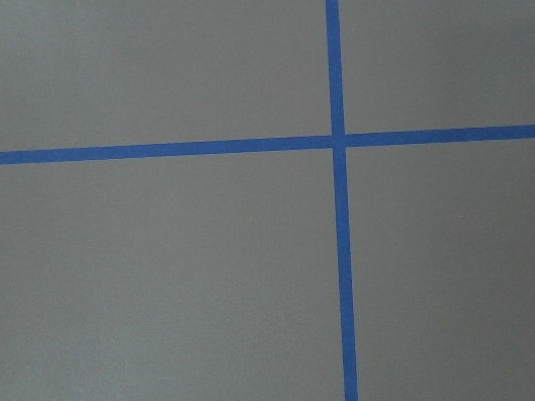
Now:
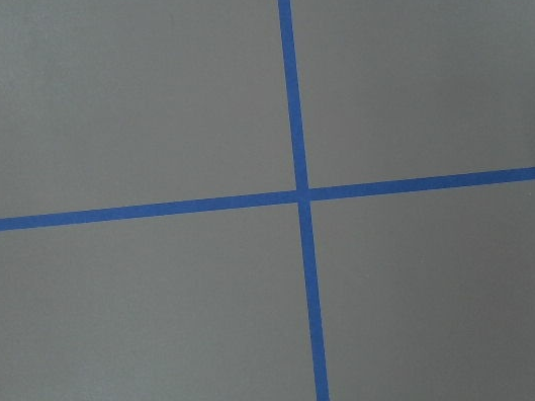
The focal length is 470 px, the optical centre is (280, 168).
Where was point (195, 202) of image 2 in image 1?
[224, 142]
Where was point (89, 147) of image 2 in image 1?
[113, 79]
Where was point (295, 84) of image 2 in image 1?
[336, 22]
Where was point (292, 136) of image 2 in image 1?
[330, 77]
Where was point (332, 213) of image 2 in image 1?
[368, 160]
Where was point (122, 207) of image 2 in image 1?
[147, 144]
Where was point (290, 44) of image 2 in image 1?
out of view
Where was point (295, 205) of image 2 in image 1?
[330, 150]
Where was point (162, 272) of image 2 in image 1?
[186, 215]
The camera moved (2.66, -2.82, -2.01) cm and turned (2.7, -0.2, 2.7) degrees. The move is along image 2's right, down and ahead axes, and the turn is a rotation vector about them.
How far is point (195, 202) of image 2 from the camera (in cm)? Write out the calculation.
Same point in image 1: (224, 142)
Lens distortion: small
Without the rotation = (224, 142) rotated by (-2.7, 0.2, -2.7) degrees = (225, 167)
Shift in y = 167 − 202 = -35 px
Pixels from centre = 167 − 168 = -1 px
Depth = (focal length × move down − pixels from centre × move ahead) / shift = (470 × (-2.82) − (-1) × (-2.01)) / (-35) = (-1325.4 − 2.01) / (-35) = -1327.41 / (-35) = 37.9 cm
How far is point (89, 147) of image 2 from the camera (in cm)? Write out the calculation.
Same point in image 1: (113, 79)
Lens distortion: small
Without the rotation = (113, 79) rotated by (-2.7, 0.2, -2.7) degrees = (113, 110)
Shift in y = 110 − 147 = -37 px
Pixels from centre = 110 − 168 = -58 px
Depth = (focal length × move down − pixels from centre × move ahead) / shift = (470 × (-2.82) − (-58) × (-2.01)) / (-37) = (-1325.4 − 116.58) / (-37) = -1441.98 / (-37) = 39.0 cm
